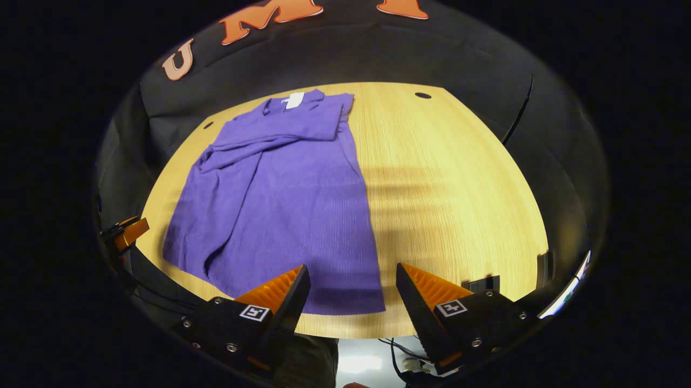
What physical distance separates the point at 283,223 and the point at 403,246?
0.153 m

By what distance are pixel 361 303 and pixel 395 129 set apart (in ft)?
1.079

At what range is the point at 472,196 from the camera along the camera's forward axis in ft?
0.686

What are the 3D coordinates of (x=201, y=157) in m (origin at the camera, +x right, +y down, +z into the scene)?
(-0.361, -0.115, 0.303)

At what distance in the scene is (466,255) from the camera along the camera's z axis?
0.166 meters

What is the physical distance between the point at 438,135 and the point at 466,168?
102mm

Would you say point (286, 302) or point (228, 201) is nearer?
point (286, 302)

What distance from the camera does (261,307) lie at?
69mm

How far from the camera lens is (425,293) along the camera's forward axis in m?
0.089

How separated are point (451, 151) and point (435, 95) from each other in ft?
1.131

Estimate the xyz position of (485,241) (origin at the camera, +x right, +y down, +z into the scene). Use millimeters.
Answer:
(187, 65, 171)

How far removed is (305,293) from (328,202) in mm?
131

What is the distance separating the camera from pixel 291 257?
188 millimetres

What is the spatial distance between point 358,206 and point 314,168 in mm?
97

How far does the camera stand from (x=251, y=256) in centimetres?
19.1

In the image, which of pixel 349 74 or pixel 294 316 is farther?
pixel 349 74

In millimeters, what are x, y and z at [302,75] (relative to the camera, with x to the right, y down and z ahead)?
(-164, -513, 463)

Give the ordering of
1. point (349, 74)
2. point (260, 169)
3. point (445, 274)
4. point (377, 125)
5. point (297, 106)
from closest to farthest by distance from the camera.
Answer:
1. point (445, 274)
2. point (260, 169)
3. point (377, 125)
4. point (297, 106)
5. point (349, 74)

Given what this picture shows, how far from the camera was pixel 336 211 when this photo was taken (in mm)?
215

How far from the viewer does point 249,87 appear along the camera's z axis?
0.473m

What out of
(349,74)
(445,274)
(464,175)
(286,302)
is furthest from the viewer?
(349,74)

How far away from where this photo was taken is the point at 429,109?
0.357m

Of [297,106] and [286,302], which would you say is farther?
[297,106]
